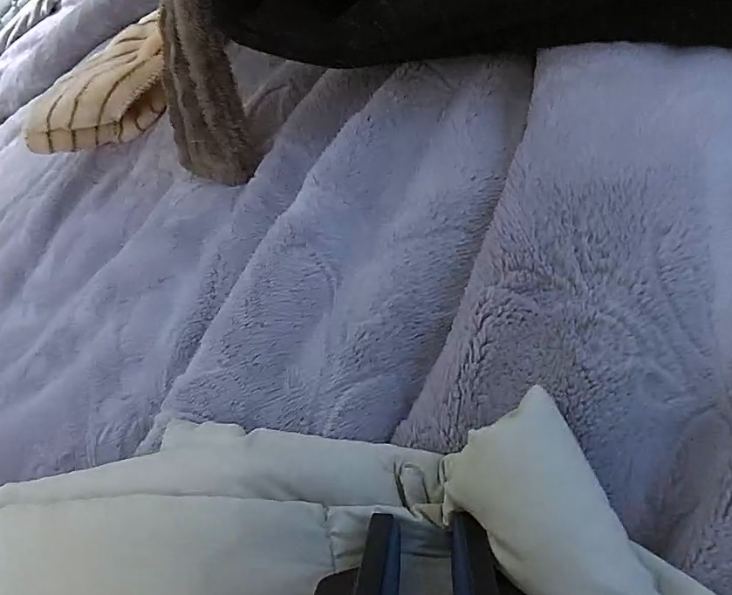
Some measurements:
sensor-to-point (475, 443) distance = 10.2 cm
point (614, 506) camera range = 8.8 cm
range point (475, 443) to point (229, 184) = 17.8 cm
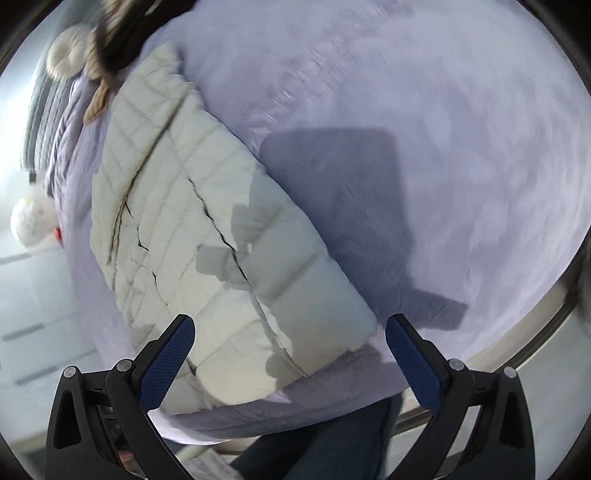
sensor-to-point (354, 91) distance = 13.1 cm
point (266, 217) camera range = 15.4 cm
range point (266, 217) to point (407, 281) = 10.1 cm
